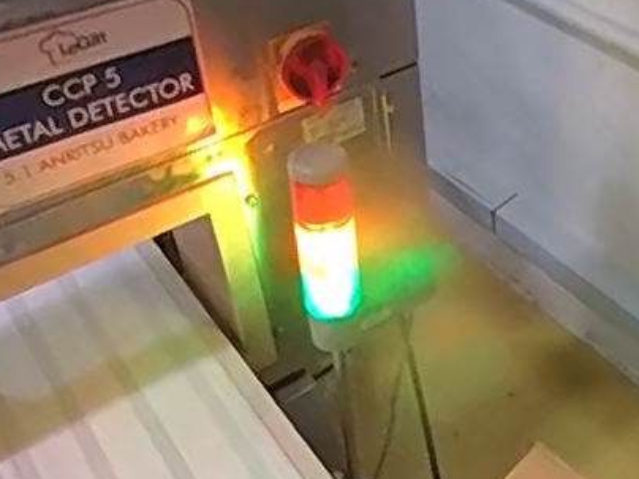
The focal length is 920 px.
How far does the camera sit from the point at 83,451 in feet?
2.977

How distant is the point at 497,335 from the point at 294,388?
0.801 m

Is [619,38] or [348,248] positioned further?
[619,38]

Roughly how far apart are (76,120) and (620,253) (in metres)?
1.113

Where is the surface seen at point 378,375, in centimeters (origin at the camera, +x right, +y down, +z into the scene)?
(7.3, 16.6, 113.1)

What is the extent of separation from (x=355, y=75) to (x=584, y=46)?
67.4 centimetres

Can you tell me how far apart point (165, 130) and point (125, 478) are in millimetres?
321

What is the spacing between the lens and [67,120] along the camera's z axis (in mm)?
762

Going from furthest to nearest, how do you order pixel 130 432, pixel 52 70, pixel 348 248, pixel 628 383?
pixel 628 383 → pixel 130 432 → pixel 348 248 → pixel 52 70

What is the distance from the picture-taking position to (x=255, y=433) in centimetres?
89.2

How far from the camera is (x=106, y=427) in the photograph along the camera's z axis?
931mm

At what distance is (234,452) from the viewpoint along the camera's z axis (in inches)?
34.70

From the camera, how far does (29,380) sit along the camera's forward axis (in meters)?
1.104

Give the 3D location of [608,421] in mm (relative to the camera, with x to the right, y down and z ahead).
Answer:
(536, 340, 1667)

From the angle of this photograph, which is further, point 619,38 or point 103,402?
point 619,38

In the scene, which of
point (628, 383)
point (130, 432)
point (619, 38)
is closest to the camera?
point (130, 432)

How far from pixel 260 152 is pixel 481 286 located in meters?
1.154

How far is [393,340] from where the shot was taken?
3.678 feet

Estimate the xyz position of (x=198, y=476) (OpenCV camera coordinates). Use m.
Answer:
(-0.107, 0.215, 0.873)

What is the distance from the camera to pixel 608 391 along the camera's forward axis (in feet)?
5.557

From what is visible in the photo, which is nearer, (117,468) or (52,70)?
(52,70)

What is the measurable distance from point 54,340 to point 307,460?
1.223 ft

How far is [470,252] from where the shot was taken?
1.931 metres
